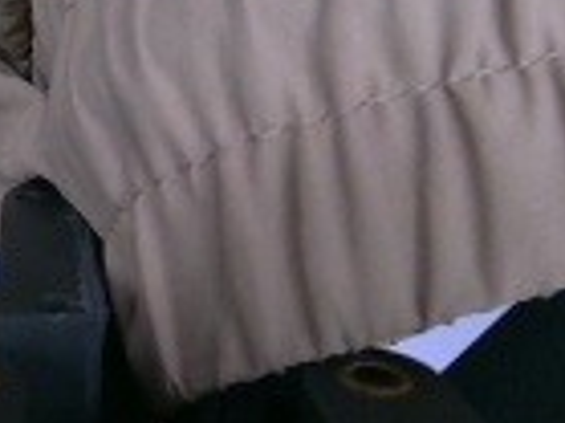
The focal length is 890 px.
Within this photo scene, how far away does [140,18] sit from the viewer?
0.088 metres

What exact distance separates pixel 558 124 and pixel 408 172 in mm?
13

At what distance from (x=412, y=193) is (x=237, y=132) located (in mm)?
17

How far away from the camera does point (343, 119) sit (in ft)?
0.276

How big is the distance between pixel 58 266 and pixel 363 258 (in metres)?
0.030

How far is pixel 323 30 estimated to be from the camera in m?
0.085

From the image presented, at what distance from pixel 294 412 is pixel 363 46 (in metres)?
0.034

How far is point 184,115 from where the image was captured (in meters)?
0.086

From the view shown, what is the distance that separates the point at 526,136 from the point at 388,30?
0.049 ft

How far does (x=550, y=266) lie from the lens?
0.281 ft

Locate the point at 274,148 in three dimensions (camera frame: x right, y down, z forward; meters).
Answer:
(-0.001, -0.006, 0.084)

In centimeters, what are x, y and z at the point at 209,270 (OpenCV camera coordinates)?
(-0.7, 0.6, 8.6)

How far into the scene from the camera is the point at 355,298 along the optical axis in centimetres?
8.5

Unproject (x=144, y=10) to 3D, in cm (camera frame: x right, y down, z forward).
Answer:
(-1.4, -2.0, 8.8)

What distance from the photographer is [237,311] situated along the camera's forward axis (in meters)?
0.085

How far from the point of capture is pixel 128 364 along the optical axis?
0.092 m

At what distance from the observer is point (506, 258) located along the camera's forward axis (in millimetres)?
85
